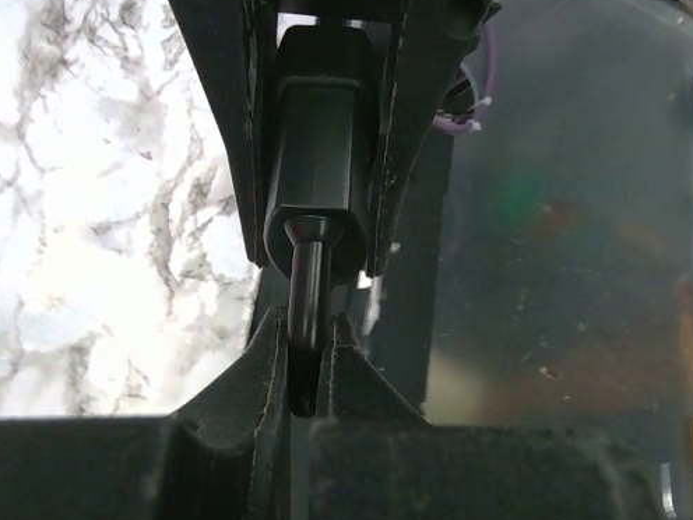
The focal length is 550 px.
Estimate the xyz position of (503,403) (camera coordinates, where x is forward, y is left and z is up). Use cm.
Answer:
(49.7, -14.2, -12.9)

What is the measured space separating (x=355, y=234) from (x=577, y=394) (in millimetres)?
485

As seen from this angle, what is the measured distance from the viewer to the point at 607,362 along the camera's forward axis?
1.830 feet

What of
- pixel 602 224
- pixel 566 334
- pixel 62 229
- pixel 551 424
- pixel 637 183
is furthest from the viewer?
pixel 637 183

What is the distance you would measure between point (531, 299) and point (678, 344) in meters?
0.204

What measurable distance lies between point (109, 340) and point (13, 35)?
0.245 metres

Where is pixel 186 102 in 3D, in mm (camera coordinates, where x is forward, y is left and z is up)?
(449, 133, 131)

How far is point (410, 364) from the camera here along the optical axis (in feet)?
1.537

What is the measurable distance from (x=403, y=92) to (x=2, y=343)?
34.5cm

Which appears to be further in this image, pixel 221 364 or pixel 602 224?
pixel 602 224

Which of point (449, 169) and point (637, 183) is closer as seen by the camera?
point (449, 169)

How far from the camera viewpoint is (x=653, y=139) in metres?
0.683

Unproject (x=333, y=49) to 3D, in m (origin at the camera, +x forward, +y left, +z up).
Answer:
(0.130, 0.003, 0.050)

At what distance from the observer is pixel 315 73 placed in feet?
0.417

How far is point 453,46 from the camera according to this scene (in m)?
0.116

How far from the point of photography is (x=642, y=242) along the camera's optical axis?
62.6cm

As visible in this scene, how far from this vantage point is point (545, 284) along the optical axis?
1.809 feet

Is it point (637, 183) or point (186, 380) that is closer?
point (186, 380)

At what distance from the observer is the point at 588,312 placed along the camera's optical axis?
56.5 centimetres

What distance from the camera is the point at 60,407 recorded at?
35.8cm

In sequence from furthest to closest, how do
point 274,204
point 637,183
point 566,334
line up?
point 637,183, point 566,334, point 274,204

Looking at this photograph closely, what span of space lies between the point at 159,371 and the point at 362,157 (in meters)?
0.314

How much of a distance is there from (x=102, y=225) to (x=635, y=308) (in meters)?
0.534
